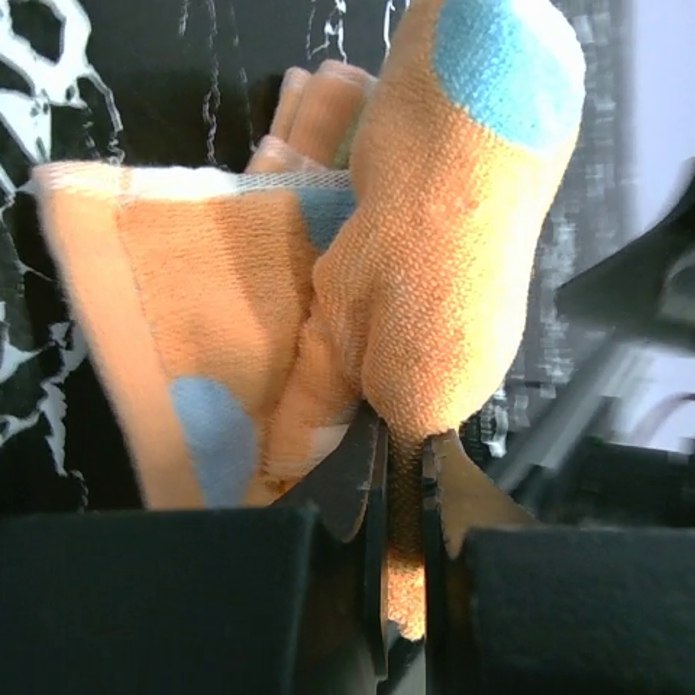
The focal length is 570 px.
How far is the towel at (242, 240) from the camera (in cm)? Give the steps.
True size ≈ 9.7 cm
Endpoints: (35, 171), (521, 333)
Size in pixels = √((521 - 35)² + (333 - 171)²) = 512 px
Depth = focal length × true size / size in pixels = 570 × 9.7 / 512 = 10.8 cm
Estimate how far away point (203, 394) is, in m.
0.115
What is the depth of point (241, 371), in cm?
11.9
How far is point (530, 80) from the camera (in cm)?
10.8
